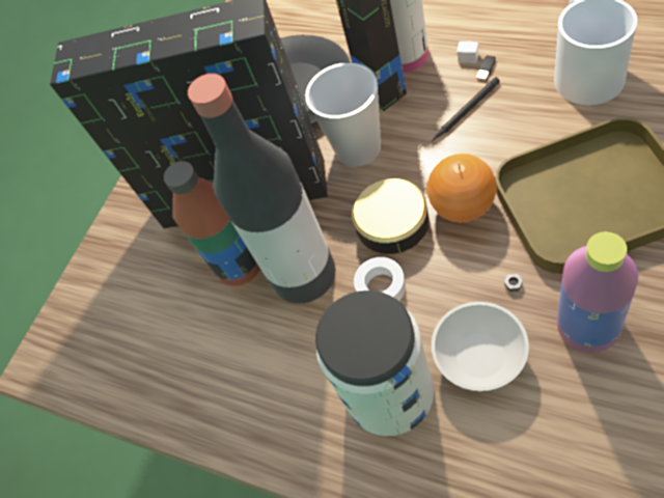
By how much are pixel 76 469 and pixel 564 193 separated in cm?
113.5

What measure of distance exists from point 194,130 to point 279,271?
0.172 metres

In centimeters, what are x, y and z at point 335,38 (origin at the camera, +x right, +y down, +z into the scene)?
(0.5, -29.7, 97.0)

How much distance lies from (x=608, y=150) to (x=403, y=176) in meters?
0.233

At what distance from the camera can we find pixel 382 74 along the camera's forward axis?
0.832m

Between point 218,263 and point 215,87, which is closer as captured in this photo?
point 215,87

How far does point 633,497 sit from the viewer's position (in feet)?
1.947

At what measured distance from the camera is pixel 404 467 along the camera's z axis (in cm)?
64.8

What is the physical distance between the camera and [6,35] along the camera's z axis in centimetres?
223.9

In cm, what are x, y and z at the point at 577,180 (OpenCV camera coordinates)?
(27.3, -7.7, 76.4)

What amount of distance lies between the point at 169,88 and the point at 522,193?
0.397 metres

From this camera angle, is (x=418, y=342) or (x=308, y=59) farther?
(x=308, y=59)

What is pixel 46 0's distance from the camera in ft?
7.524

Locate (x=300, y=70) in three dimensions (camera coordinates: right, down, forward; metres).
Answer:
(-0.044, -0.247, 0.947)

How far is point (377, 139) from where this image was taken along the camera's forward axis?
0.821m

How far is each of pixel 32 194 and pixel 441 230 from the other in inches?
55.80

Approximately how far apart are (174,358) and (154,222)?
0.195m

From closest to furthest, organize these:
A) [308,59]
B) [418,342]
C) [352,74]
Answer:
[418,342] → [352,74] → [308,59]

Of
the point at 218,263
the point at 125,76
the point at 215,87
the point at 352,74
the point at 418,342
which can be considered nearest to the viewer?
the point at 215,87

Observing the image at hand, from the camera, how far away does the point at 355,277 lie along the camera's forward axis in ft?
2.437

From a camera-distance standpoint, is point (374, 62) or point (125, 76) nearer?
point (125, 76)

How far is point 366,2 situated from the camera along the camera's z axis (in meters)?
0.742

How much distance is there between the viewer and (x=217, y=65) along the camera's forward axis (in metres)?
0.642
